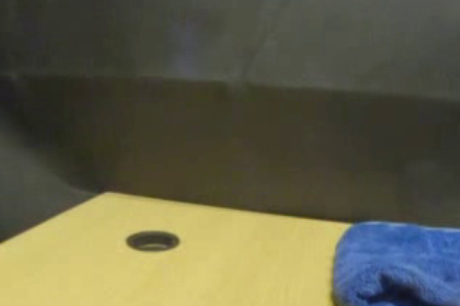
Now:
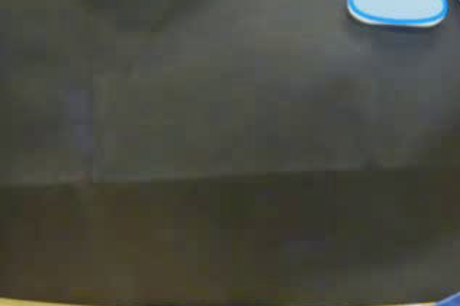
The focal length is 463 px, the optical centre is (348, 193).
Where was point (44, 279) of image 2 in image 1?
[169, 177]
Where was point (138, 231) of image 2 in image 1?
[280, 138]
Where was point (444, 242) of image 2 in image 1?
out of view
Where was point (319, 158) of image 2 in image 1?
out of view
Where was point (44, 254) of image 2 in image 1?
[176, 153]
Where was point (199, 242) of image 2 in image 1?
[337, 156]
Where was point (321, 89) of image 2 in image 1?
out of view
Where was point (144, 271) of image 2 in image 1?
[277, 178]
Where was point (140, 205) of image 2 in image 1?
[287, 114]
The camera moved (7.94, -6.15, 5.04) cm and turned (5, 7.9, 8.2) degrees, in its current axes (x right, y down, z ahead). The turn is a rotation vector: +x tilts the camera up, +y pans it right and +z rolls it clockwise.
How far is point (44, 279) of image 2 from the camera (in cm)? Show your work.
Match in image 1: (169, 177)
Lens distortion: too large to triangulate
Depth by eye ~ 50.3 cm
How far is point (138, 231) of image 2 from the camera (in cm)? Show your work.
Match in image 1: (280, 138)
Lens distortion: too large to triangulate
Depth by eye ~ 51.1 cm
